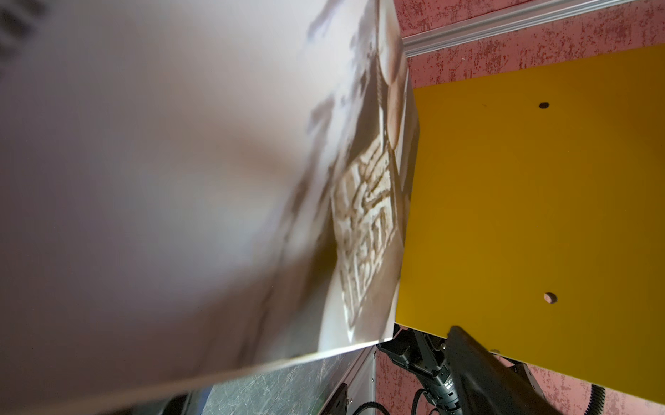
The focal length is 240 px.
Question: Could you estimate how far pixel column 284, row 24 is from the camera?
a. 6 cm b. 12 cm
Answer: a

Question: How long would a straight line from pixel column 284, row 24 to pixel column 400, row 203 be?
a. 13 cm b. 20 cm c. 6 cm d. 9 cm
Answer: a

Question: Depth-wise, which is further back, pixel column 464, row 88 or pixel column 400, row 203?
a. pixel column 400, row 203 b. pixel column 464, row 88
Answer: b

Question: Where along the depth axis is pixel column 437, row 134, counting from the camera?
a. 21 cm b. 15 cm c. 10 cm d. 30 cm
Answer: a

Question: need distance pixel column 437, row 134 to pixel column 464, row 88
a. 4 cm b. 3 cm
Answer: a

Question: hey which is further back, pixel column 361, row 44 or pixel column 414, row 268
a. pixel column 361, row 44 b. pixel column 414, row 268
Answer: b

